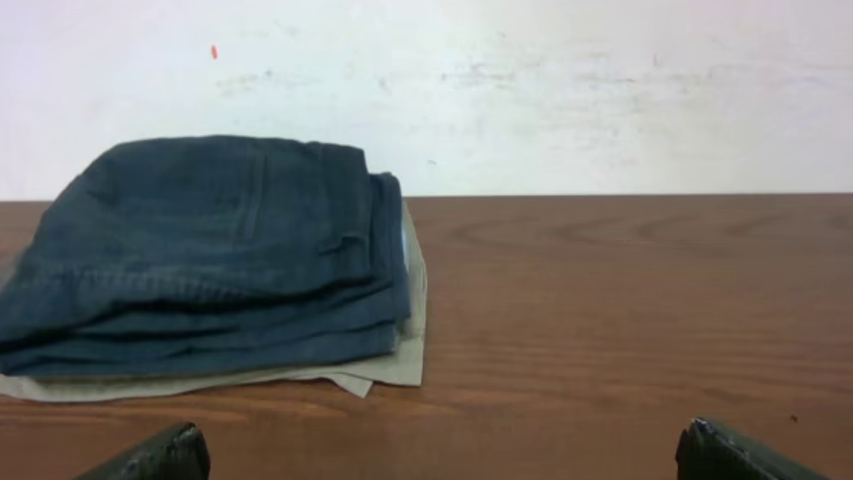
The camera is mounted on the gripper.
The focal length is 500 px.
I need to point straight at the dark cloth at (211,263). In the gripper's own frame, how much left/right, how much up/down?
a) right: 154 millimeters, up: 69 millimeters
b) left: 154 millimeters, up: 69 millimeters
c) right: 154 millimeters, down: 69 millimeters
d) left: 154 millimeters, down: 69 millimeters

d

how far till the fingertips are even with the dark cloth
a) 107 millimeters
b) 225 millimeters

b

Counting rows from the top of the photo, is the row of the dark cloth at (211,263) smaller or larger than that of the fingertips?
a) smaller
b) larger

a

